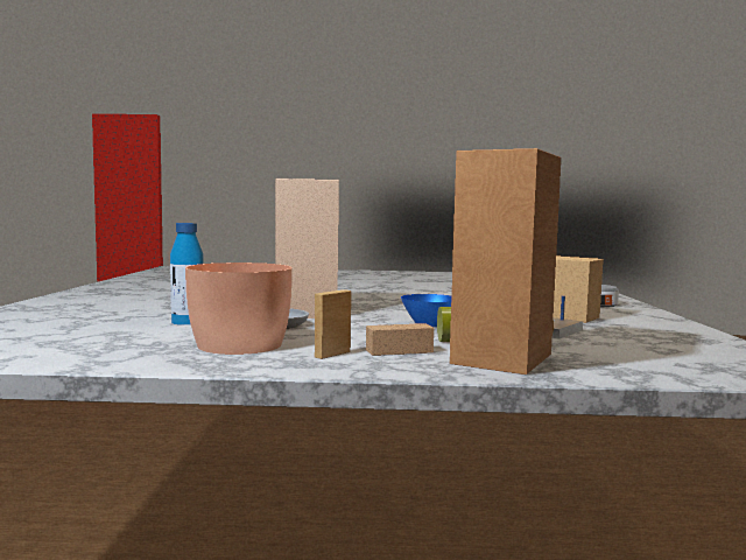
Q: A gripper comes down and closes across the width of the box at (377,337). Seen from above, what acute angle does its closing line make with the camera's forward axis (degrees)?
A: 17
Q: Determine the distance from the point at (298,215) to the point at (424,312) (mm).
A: 247
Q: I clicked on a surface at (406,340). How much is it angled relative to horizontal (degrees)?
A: 90
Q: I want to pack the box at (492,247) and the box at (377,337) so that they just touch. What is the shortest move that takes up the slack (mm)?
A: 38
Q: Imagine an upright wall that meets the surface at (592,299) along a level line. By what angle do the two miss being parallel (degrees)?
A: 0
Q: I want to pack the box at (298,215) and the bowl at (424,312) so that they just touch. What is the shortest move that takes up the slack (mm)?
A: 103
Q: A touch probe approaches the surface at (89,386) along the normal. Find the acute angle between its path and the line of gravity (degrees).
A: 90
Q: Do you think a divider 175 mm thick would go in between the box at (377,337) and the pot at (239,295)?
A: no
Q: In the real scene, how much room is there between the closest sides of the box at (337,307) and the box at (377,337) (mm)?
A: 20
